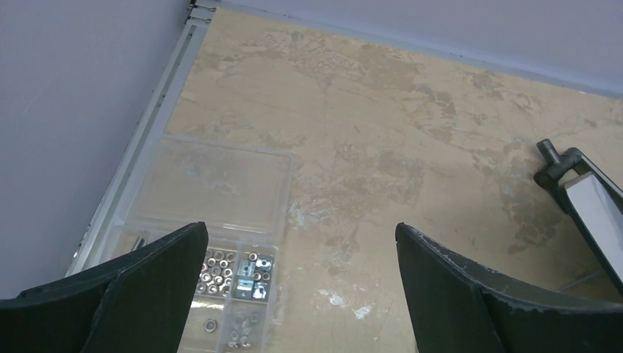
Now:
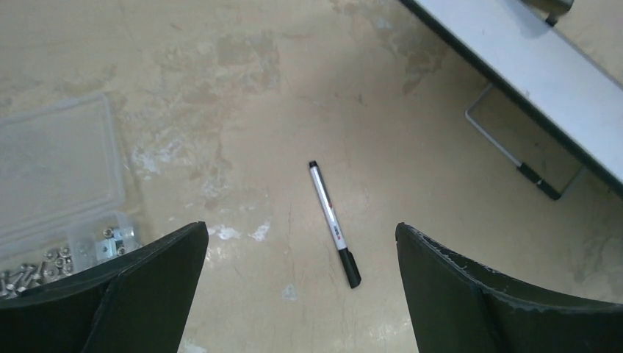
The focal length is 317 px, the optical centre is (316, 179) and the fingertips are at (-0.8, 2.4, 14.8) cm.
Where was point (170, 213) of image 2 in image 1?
[301, 264]
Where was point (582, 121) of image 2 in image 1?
out of view
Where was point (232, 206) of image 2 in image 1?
[348, 280]
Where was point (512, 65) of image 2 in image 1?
out of view
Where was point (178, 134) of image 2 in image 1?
[329, 206]
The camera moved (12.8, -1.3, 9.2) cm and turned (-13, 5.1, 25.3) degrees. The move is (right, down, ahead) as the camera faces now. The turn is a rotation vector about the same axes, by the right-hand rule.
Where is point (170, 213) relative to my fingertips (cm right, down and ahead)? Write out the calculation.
Same point in image 1: (301, 264)
Lens distortion: small
Corrected for the turn = (301, 264) rotated by (13, -5.1, -25.3) degrees = (296, 197)
Disparity in x = 296 - 170 = 126 px
Pixels from centre = 296 - 316 = -20 px
Depth = (focal length * move right - pixels from centre * move ahead) / disparity = (317 * 12.8 - (-20) * 9.2) / 126 = (4057.6 - (-184)) / 126 = 4241.6 / 126 = 33.7 cm
Right of the camera = (x - centre x) * depth / focal length = (170 - 316) * 33.7 / 317 = -15.5 cm
Down from the camera = (y - centre y) * depth / focal length = (213 - 179) * 33.7 / 317 = 3.6 cm
Offset = (right, down, depth) - fingertips = (-15.5, 3.6, 33.7) - (-0.8, 2.4, 14.8) = (-14.7, 1.2, 18.9) cm
Between the fingers? no
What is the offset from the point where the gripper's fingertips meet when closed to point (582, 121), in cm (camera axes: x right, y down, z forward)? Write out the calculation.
Same point in image 1: out of view, so can't triangulate
Depth by eye ~ 20.7 cm
Right of the camera ~ 17.7 cm
Down from the camera ~ -3.8 cm
Offset = (right, down, depth) - fingertips = (17.7, -3.8, 20.7) - (-0.8, 2.4, 14.8) = (18.5, -6.2, 5.9) cm
Between the fingers? no
